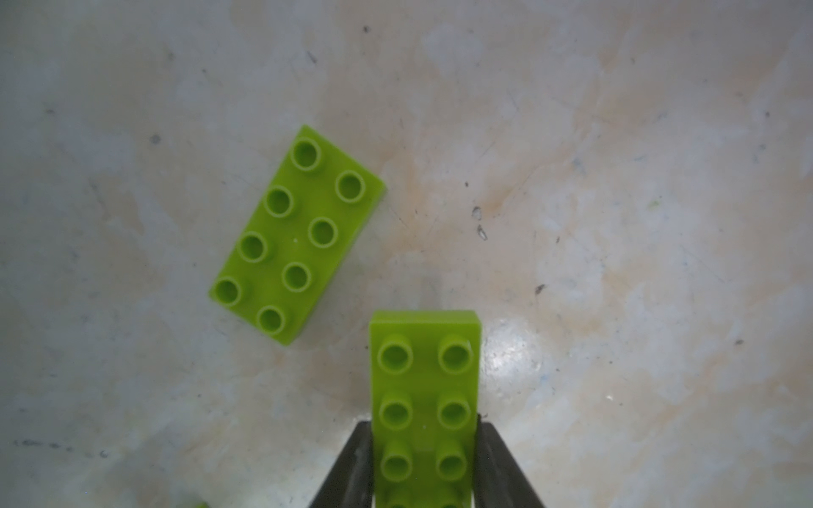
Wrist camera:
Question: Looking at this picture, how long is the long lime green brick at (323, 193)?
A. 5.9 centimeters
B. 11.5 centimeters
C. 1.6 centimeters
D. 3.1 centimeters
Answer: A. 5.9 centimeters

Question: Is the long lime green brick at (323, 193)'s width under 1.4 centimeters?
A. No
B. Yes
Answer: A. No

